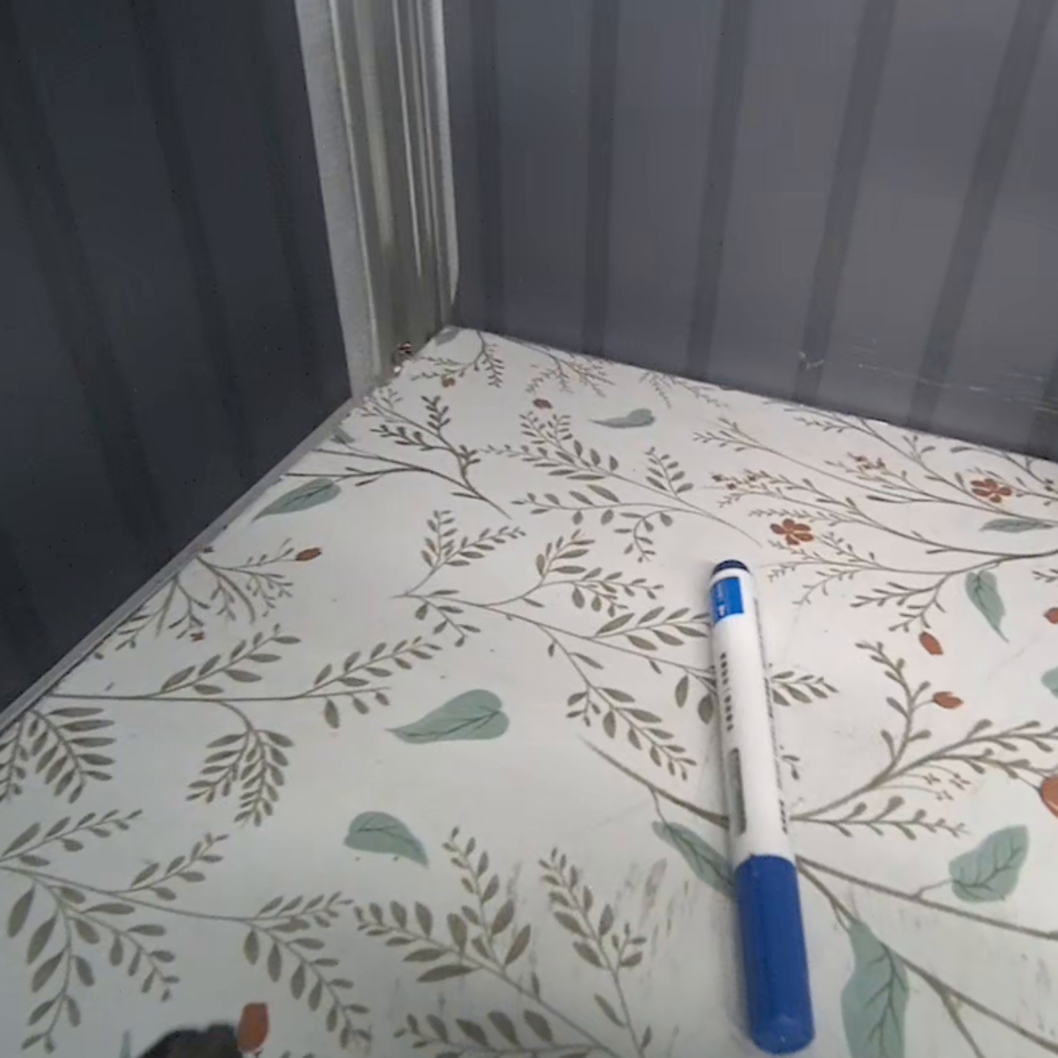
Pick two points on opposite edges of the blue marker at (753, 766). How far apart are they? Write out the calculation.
Physical size ~ 13.7 cm
Edges: (732, 560), (784, 1051)
Size in pixels = sqrt((784 - 732)**2 + (1051 - 560)**2) = 494 px
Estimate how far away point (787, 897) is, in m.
0.21
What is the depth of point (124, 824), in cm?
22.2
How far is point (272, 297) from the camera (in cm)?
38.9
